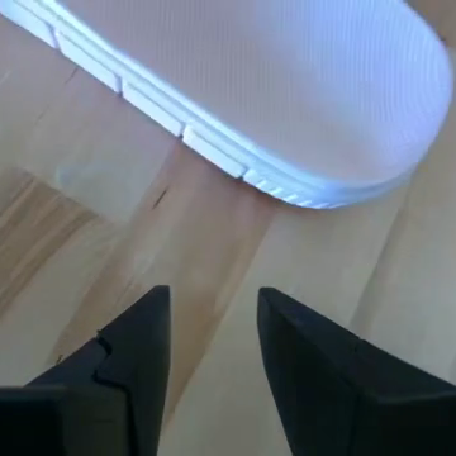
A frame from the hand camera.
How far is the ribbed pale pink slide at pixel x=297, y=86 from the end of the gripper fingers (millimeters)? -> 112 millimeters
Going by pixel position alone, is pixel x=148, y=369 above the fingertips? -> no
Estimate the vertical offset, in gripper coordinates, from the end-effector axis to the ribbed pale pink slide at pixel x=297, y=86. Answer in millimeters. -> up: 54 millimeters
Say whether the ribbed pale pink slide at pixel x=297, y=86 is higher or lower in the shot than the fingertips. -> higher
